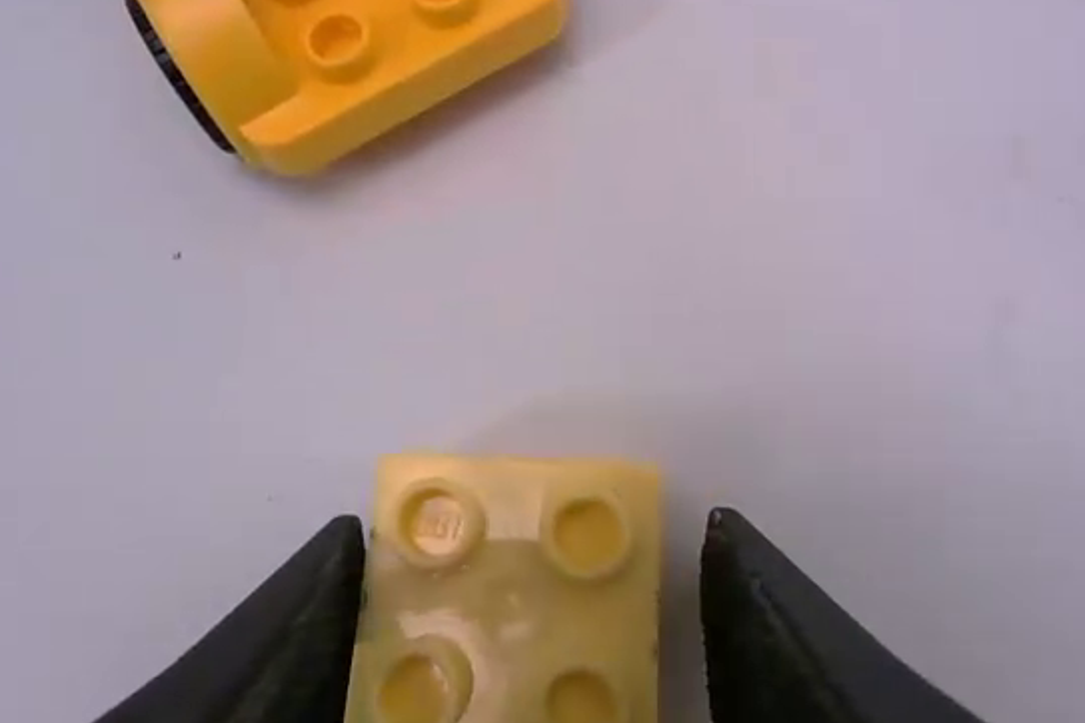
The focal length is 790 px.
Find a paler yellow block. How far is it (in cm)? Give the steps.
Position in the image: (510, 616)
Opposite edges: (365, 597), (657, 604)
Size in the image = sqrt((657 - 365)**2 + (604 - 597)**2) = 292 px
Physical size ~ 3.0 cm
Depth = focal length * physical size / size in the image = 790 * 3.0 / 292 = 8.1 cm
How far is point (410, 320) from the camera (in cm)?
11.4
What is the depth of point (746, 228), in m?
0.115
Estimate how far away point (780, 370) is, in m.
0.107
